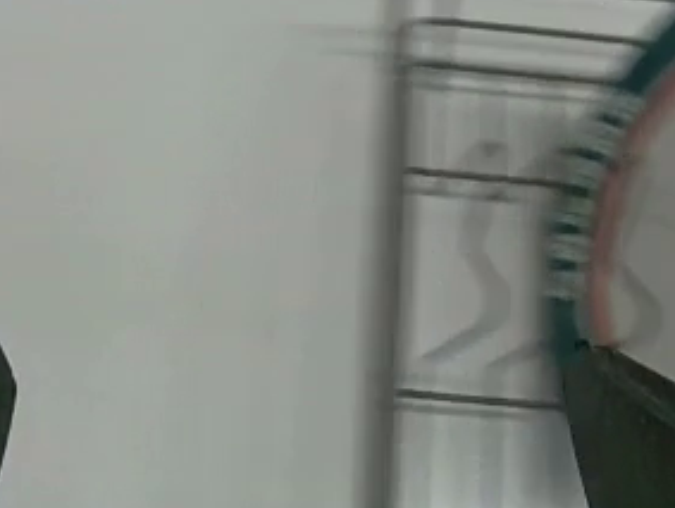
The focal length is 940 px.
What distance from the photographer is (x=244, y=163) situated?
465 millimetres

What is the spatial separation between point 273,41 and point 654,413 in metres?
0.412

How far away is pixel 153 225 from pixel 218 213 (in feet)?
0.103

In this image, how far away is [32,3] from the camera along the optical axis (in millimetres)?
494

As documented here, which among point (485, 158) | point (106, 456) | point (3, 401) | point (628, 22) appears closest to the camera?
point (3, 401)

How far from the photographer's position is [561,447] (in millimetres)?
421

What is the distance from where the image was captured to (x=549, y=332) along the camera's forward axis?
44.1cm

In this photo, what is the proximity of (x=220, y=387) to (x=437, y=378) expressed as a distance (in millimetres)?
99

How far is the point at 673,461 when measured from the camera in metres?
0.104

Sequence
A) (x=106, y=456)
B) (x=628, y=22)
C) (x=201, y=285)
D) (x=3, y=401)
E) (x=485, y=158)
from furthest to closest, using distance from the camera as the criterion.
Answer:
(x=628, y=22) > (x=485, y=158) > (x=201, y=285) > (x=106, y=456) > (x=3, y=401)

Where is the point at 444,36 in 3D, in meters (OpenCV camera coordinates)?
(0.057, -0.116, 0.500)

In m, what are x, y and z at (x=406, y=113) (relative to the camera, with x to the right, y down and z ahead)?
(0.035, -0.072, 0.481)

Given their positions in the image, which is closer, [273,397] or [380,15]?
[273,397]

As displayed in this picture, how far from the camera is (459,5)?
509 millimetres

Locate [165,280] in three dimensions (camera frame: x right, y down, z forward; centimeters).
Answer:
(-8.0, 1.2, 43.7)

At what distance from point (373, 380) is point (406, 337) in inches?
1.03

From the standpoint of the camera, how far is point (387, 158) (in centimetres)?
47.1

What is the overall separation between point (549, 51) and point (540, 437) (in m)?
0.209

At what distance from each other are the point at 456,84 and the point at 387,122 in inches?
1.75

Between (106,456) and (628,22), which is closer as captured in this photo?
(106,456)

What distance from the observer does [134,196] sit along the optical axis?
45.2cm

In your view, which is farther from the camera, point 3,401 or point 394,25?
point 394,25

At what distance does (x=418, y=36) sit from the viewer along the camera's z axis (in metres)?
0.499
